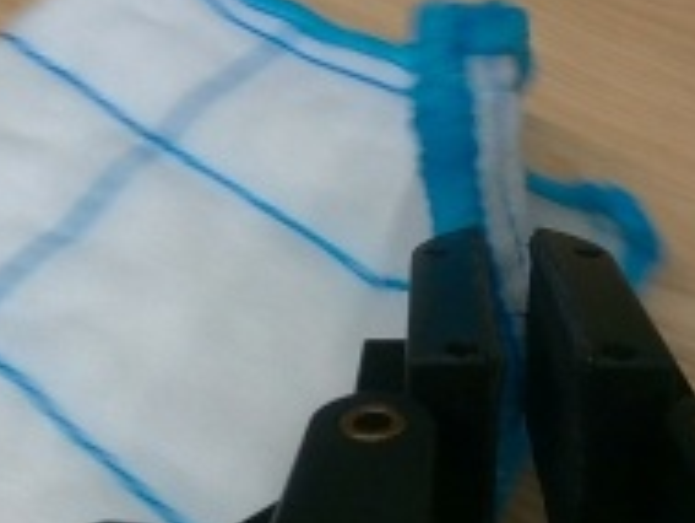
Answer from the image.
**Question:** So how far away from us is pixel (623,127) in this picture, in centimetres? Round it.
**Answer:** Approx. 15 cm.

**Question:** Guess how far pixel (174,322) is from the lens. I need it in centimetres. Round it.
**Answer:** Approx. 14 cm.

**Question:** Find out if pixel (240,1) is farther than 30 cm from the camera
True or false?
**Answer:** False.

**Question:** Where along the depth axis is pixel (615,193), counting from the camera, in centimetres? Round it.
**Answer:** Approx. 14 cm.

**Question:** Tell me the distance between pixel (623,127) and pixel (314,318). I need it in centimetres. Round it.
**Answer:** Approx. 7 cm.

